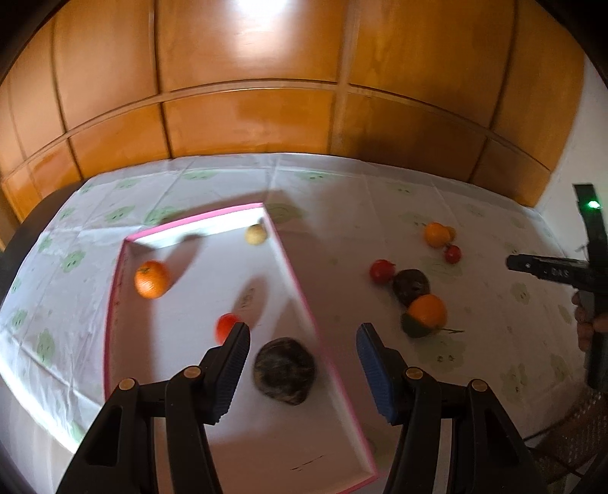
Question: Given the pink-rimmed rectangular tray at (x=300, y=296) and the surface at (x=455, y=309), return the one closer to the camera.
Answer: the pink-rimmed rectangular tray at (x=300, y=296)

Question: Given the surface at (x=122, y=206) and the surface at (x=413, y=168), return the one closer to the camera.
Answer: the surface at (x=122, y=206)

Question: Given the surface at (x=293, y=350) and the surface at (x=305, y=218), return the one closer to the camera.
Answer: the surface at (x=293, y=350)

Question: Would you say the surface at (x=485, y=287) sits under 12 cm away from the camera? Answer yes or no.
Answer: no

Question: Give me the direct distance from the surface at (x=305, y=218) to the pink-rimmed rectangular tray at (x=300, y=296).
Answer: approx. 14.5 cm

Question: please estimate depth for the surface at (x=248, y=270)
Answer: approx. 24.0 cm

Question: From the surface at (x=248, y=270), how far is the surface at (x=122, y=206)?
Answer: approx. 29.5 cm

